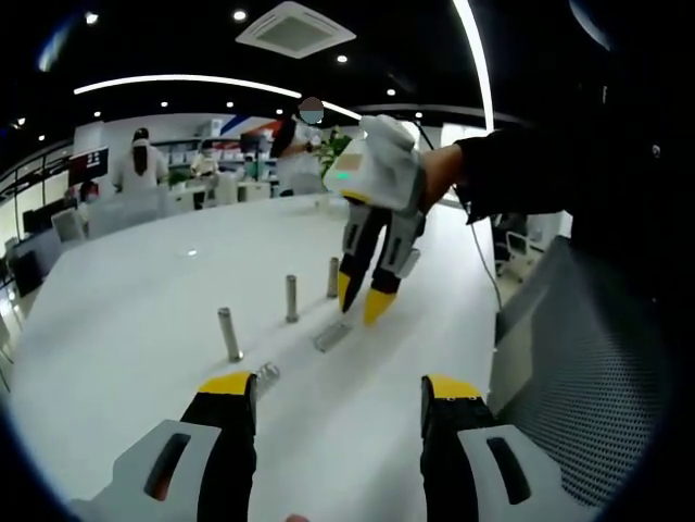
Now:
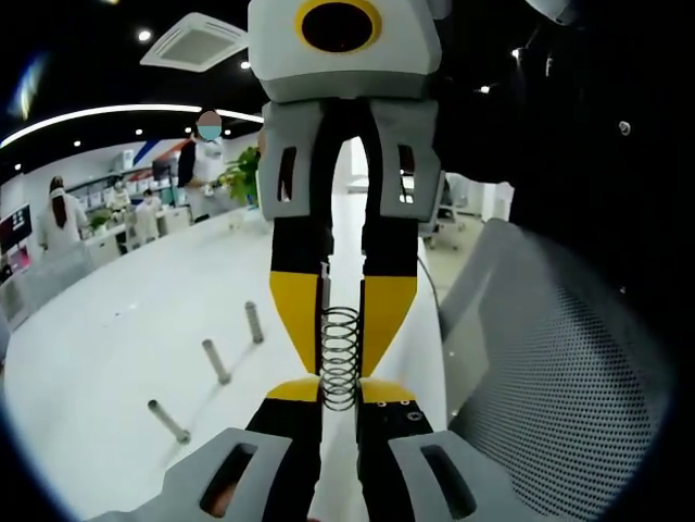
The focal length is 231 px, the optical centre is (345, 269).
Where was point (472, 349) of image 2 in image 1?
[523, 352]
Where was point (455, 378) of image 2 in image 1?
[501, 378]
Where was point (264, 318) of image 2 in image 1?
hidden
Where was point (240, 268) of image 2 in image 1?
[321, 239]
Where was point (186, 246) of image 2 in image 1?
[268, 213]
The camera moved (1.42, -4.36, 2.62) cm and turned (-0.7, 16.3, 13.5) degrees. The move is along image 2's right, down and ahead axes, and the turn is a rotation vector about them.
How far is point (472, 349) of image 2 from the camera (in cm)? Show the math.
Same point in image 1: (523, 352)
Lens distortion: too large to triangulate
Depth by eye ≈ 23.6 cm
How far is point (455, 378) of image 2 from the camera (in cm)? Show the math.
Same point in image 1: (501, 378)
Lens distortion: too large to triangulate
Depth by eye ≈ 23.4 cm
